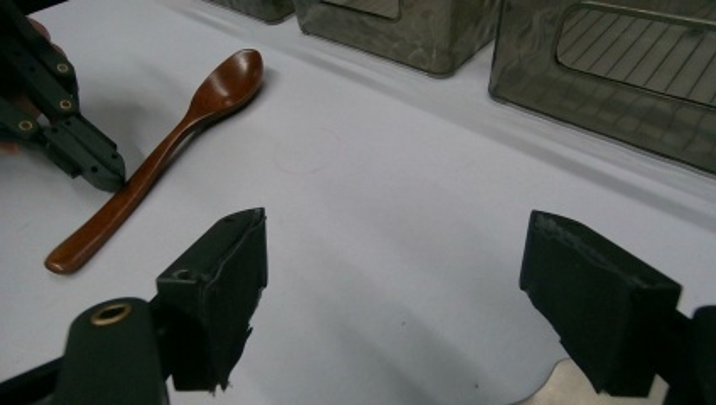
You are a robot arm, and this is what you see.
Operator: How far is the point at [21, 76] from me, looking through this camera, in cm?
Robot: around 19.1 cm
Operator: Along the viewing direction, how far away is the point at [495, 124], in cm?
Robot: around 20.5 cm
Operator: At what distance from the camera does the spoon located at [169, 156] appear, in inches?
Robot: around 8.6 in
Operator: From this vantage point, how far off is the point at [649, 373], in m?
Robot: around 0.065 m
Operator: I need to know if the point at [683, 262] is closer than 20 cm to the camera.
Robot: yes
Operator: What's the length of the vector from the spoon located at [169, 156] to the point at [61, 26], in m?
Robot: around 0.346 m
